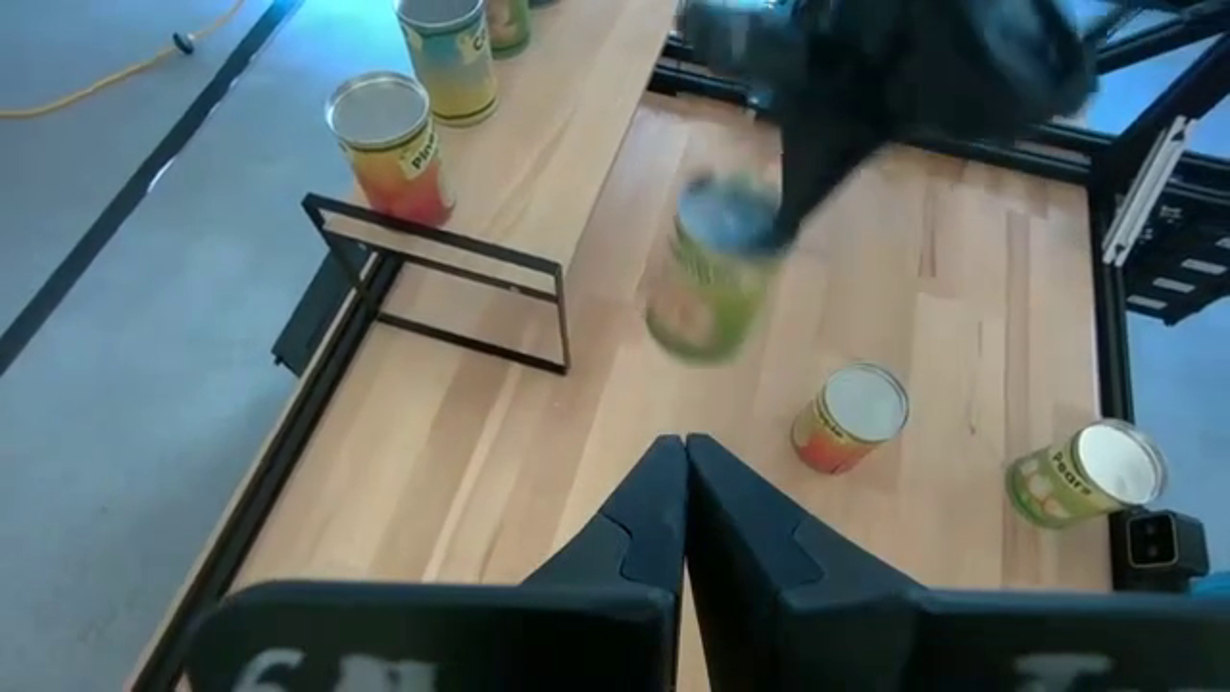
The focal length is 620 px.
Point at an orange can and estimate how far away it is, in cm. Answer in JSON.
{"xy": [852, 420], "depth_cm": 48.6}
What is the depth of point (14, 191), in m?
1.697
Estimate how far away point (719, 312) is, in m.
0.358
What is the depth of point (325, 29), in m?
2.043
